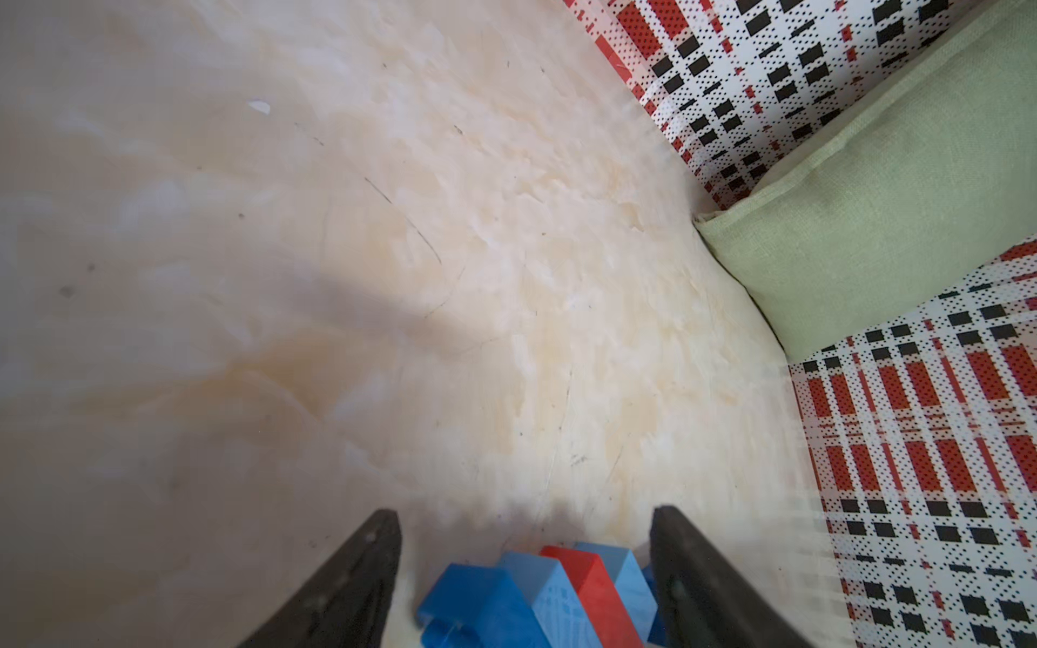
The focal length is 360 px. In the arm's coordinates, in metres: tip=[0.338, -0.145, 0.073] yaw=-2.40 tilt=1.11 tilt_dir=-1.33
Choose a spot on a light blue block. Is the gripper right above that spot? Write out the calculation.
Light blue block: pixel (538, 574)
Where the gripper would land: (409, 520)
Offset right in the picture ≈ 0.041 m
Offset up in the picture ≈ -0.017 m
Picture right, in the arm's axes = (cos(yaw), sin(yaw)) = (cos(-2.40), sin(-2.40)) = (-0.737, -0.675)
Picture up, in the arm's axes = (-sin(yaw), cos(yaw)) = (0.675, -0.737)
Move = offset right × picture right + offset up × picture up = 0.041 × (-0.737, -0.675) + (-0.017) × (0.675, -0.737) = (-0.042, -0.015) m
Goal = tip + move = (0.338, -0.145) + (-0.042, -0.015) = (0.296, -0.160) m
Distance to move = √((-0.042)² + (-0.015)²) = 0.045 m
Lined up (within 0.02 m)? 0.045 ≥ 0.02, so no
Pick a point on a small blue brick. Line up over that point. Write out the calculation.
Small blue brick: pixel (473, 613)
Where the gripper would land: (409, 520)
Offset right in the picture ≈ 0.012 m
Offset up in the picture ≈ -0.024 m
Picture right, in the arm's axes = (cos(yaw), sin(yaw)) = (cos(-2.40), sin(-2.40)) = (-0.737, -0.675)
Picture up, in the arm's axes = (-sin(yaw), cos(yaw)) = (0.675, -0.737)
Move = offset right × picture right + offset up × picture up = 0.012 × (-0.737, -0.675) + (-0.024) × (0.675, -0.737) = (-0.025, 0.010) m
Goal = tip + move = (0.338, -0.145) + (-0.025, 0.010) = (0.313, -0.135) m
Distance to move = √((-0.025)² + 0.010²) = 0.027 m
Already lined up (within 0.02 m)? 0.027 ≥ 0.02, so no
